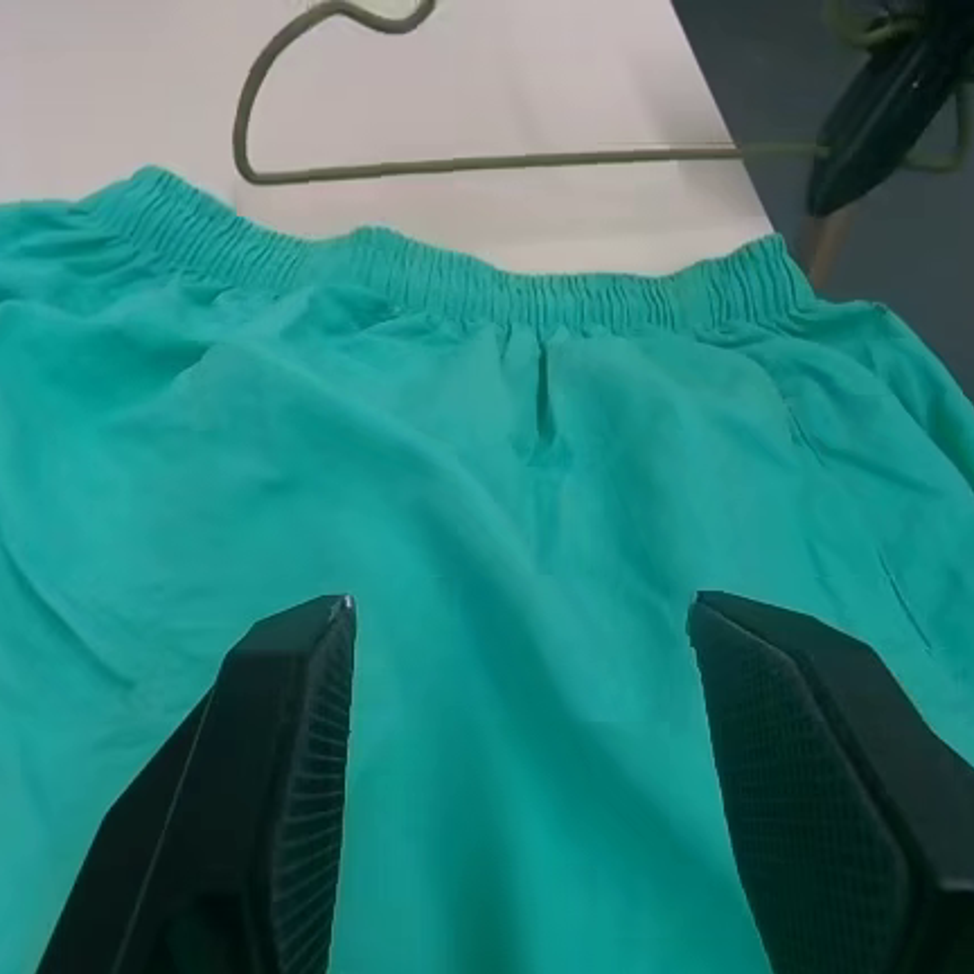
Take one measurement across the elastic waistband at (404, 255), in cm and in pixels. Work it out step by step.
Actual span ≈ 22.6 cm
Opposite edges: (102, 222), (813, 300)
Span in the image = √((813 − 102)² + (300 − 222)²) = 715 px
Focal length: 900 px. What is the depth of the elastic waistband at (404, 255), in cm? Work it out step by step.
Distance = focal length × actual span / span in the image = 900 × 22.6 / 715 = 28.4 cm
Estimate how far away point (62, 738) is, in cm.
18.3
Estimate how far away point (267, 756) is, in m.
0.07
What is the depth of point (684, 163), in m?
0.36
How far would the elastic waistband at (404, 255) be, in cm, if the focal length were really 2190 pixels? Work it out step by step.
Distance = focal length × actual span / span in the image = 2190 × 22.6 / 715 = 69.2 cm
